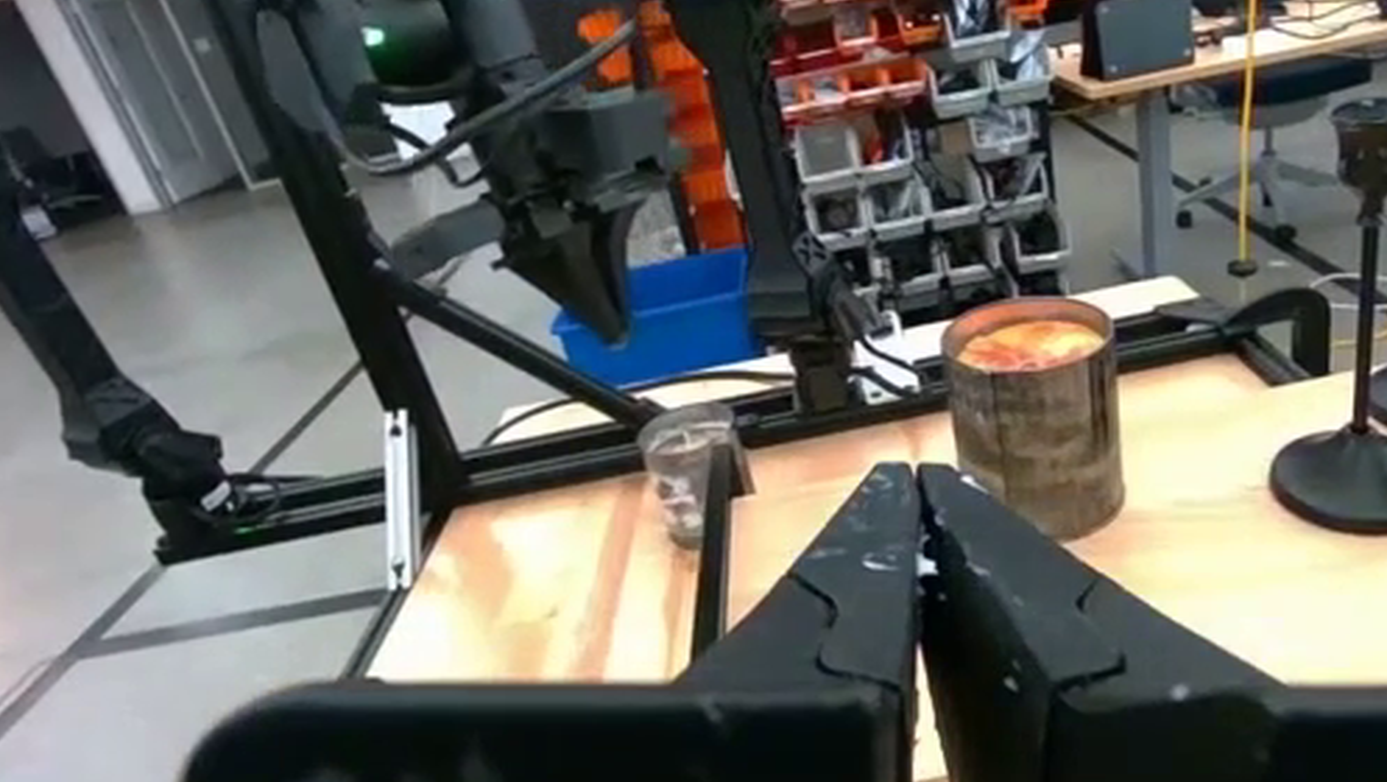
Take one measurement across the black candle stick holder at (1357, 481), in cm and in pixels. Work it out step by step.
True span ≈ 17.2 cm
Edges: (1360, 101), (1360, 532)
Span in the image = 532 − 101 = 431 px
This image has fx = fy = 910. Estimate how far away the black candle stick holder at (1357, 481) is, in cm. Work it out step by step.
Distance = focal length × true span / span in the image = 910 × 17.2 / 431 = 36.3 cm
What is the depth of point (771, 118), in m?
0.708
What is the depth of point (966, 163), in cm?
243.8
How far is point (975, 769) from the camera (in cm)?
7.8
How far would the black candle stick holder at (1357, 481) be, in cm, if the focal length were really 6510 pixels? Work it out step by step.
Distance = focal length × true span / span in the image = 6510 × 17.2 / 431 = 259.8 cm
